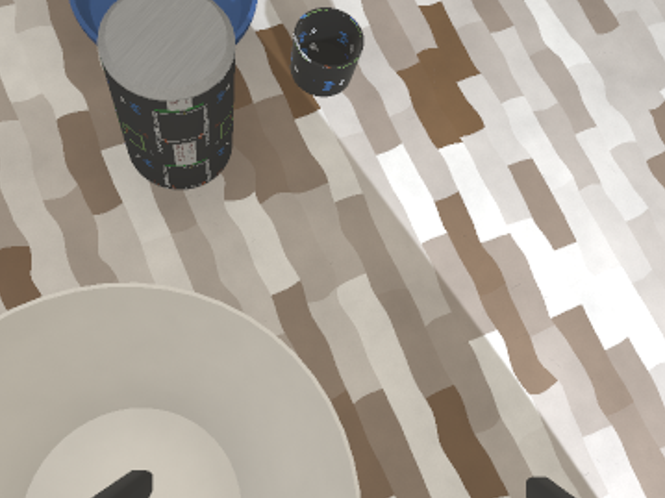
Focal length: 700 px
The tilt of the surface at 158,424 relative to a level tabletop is 0°.
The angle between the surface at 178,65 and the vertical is 90°.
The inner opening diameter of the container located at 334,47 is 0.042 m.
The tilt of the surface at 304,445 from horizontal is 57°.
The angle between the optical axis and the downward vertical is 19°.
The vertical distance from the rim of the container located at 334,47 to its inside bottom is 0.035 m.
